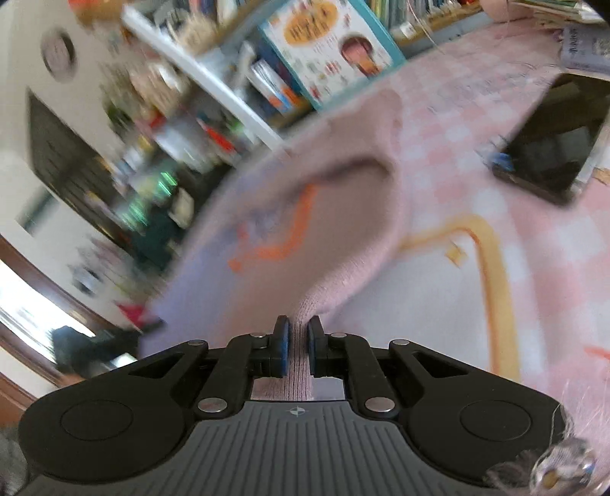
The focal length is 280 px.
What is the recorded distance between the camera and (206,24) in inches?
19.96

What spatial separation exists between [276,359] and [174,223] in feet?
2.815

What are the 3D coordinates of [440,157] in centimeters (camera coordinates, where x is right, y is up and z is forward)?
(13.2, 9.0, 22.6)

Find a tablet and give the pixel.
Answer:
(556, 149)

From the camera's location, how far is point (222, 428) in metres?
0.048

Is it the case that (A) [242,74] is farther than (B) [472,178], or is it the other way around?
(A) [242,74]

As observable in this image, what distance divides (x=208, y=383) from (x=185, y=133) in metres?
1.168

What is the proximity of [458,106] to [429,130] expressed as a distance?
51mm

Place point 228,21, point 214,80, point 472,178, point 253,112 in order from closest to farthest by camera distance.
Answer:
point 472,178, point 228,21, point 214,80, point 253,112

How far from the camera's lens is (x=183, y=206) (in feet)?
2.626

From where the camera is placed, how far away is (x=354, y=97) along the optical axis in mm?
517

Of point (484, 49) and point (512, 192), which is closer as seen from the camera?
point (512, 192)

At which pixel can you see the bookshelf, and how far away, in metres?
(202, 70), 0.596 metres

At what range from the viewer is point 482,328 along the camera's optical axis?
0.123 m

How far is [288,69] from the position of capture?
1.888 feet

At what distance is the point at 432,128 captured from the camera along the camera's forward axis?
0.260 meters

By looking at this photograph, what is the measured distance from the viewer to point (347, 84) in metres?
0.536

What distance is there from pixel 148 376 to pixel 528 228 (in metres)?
0.199

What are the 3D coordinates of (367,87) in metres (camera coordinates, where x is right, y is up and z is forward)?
(0.147, 0.344, 0.502)
